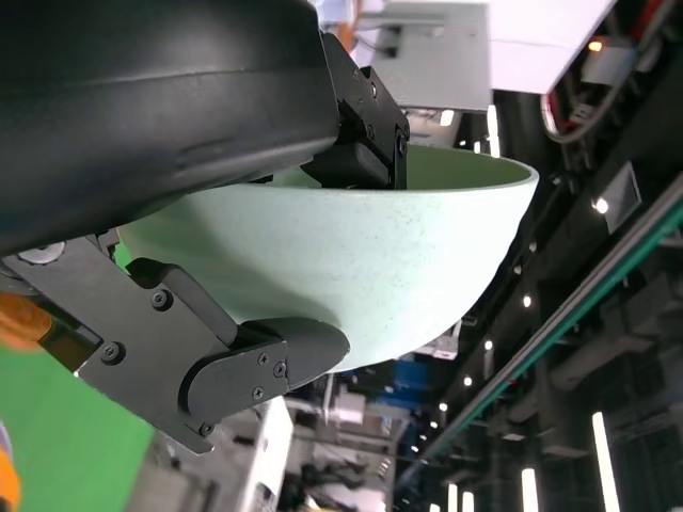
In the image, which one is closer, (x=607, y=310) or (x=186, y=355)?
(x=186, y=355)

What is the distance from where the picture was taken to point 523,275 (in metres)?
6.049

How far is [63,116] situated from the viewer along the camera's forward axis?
56 millimetres

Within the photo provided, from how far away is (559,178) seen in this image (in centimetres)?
522.5

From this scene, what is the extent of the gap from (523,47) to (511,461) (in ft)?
18.665

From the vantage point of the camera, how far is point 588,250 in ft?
15.501

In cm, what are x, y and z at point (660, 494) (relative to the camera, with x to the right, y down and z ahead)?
(255.4, 194.4, 337.7)

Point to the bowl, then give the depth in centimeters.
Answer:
(352, 268), 13.7 centimeters

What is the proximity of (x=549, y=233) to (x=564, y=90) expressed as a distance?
6.204 ft

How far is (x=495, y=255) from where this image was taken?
0.171 m

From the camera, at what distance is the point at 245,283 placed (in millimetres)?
143

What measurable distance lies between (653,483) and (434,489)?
3895 millimetres

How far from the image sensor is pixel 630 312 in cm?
382.2

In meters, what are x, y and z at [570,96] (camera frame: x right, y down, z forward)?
(2.763, -2.000, 5.134)

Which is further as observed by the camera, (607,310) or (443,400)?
(443,400)

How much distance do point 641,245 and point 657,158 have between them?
0.932m

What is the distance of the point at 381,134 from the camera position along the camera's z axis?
0.149 meters

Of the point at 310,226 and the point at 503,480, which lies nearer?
the point at 310,226
